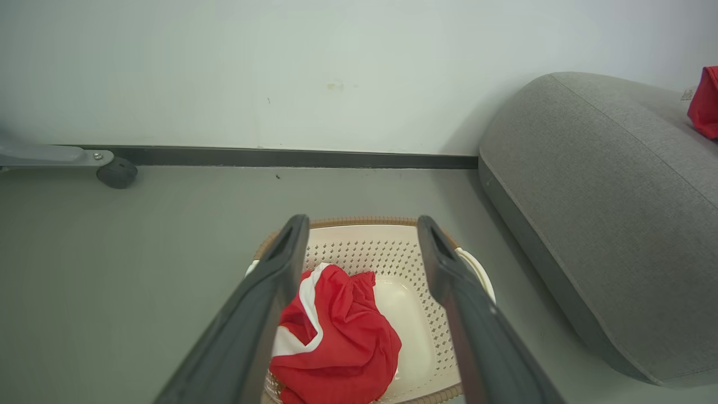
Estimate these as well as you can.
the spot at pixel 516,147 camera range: 54.2 centimeters
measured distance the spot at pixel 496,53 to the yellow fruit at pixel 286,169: Yellow fruit not found
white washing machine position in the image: Not in this picture
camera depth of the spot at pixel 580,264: 43.3 centimeters
